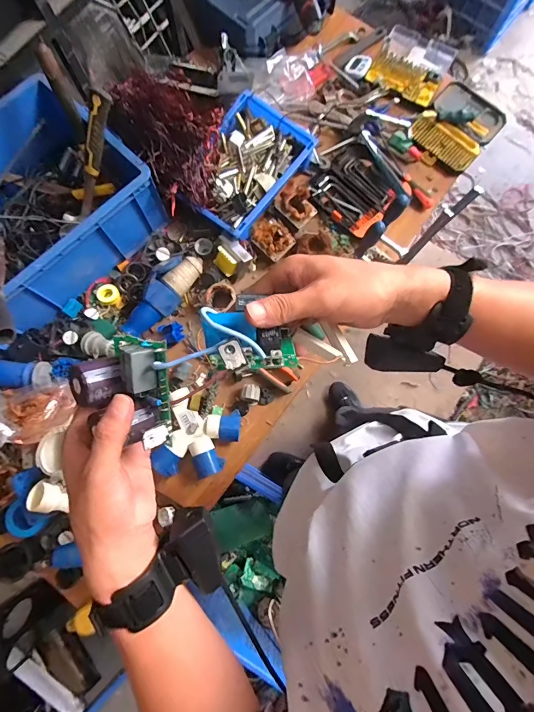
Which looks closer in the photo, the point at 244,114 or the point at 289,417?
the point at 244,114

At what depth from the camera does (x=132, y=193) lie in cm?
70.8

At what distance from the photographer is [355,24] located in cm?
102.6

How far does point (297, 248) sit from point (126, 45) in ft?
3.410

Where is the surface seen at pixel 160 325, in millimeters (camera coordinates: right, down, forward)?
(-254, -73, 835)

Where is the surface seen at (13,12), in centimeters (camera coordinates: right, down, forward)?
(-50.6, -68.7, 70.2)

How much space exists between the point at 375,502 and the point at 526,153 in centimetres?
243.3

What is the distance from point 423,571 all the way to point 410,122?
3.523 feet

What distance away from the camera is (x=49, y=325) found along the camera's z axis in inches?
30.86

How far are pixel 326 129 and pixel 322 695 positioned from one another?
43.96 inches

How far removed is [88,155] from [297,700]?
0.912m

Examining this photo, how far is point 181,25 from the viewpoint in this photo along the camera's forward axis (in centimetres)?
104.4

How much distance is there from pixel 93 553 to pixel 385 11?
2.806 metres

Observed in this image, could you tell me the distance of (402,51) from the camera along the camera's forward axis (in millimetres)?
1017

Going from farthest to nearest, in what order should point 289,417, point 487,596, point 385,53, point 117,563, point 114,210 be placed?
point 289,417, point 385,53, point 114,210, point 117,563, point 487,596

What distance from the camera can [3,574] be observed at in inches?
26.08

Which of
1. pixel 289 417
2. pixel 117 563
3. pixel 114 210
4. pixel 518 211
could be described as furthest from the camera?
pixel 518 211

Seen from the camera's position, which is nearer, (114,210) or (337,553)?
(337,553)

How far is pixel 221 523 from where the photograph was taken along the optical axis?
4.060ft

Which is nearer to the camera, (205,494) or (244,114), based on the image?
(205,494)

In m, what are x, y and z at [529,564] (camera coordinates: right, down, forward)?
(0.159, 0.126, 0.213)

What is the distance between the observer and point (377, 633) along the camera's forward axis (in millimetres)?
267

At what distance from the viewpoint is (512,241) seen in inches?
69.73
